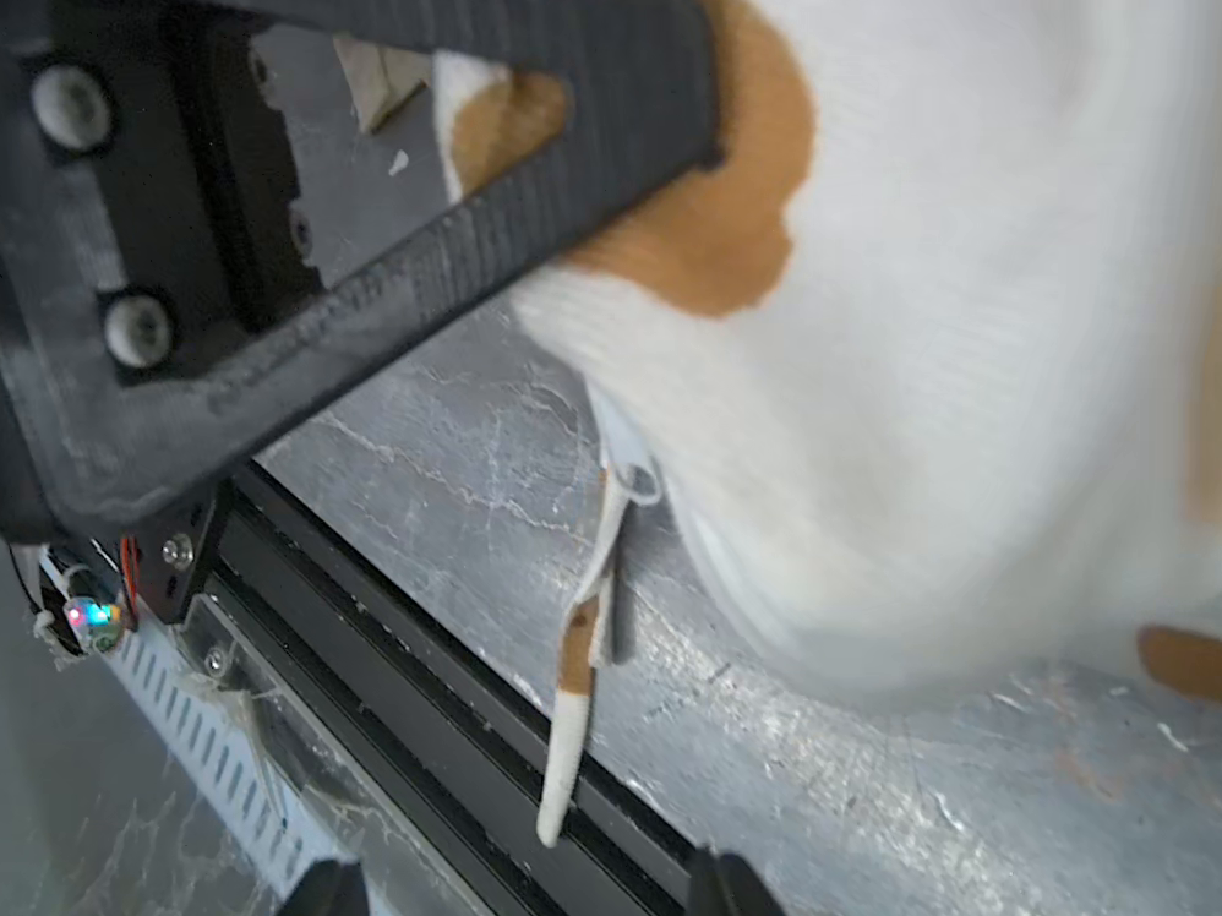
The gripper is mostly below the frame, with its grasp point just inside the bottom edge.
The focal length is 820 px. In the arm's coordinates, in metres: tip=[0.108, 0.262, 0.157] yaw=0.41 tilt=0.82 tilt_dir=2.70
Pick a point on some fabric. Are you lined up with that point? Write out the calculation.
Fabric: at (1180, 285)
Going straight down, the gripper lands at: (860, 699)
Gap right in the picture ≈ 0.064 m
Gap up in the picture ≈ 0.059 m
Picture right, in the arm's axes = (cos(yaw), sin(yaw)) = (cos(0.41), sin(0.41)) = (0.917, 0.399)
Picture up, in the arm's axes = (-sin(yaw), cos(yaw)) = (-0.399, 0.917)
Move = gap right * picture right + gap up * picture up = 0.064 * (0.917, 0.399) + 0.059 * (-0.399, 0.917) = (0.035, 0.080) m
Target = tip + move = (0.108, 0.262) + (0.035, 0.080) = (0.143, 0.342) m
Distance to move = sqrt(0.035^2 + 0.080^2) = 0.087 m
Lined up (within 0.02 m)? 0.087 >= 0.02, so no
